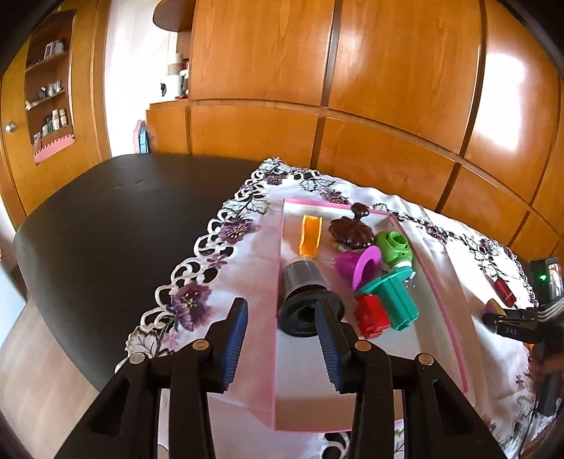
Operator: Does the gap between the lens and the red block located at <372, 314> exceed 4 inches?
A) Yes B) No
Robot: A) Yes
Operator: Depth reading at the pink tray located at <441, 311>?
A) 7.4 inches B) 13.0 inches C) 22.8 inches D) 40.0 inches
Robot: A) 7.4 inches
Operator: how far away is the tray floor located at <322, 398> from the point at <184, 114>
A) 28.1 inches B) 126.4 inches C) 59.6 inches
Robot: A) 28.1 inches
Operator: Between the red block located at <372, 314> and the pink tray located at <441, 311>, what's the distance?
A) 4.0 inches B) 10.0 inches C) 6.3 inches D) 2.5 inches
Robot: A) 4.0 inches
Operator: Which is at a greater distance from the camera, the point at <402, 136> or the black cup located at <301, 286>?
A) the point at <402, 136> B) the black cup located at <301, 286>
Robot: A) the point at <402, 136>
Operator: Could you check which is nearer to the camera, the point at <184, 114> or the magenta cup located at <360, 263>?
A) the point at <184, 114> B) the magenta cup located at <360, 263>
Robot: B) the magenta cup located at <360, 263>
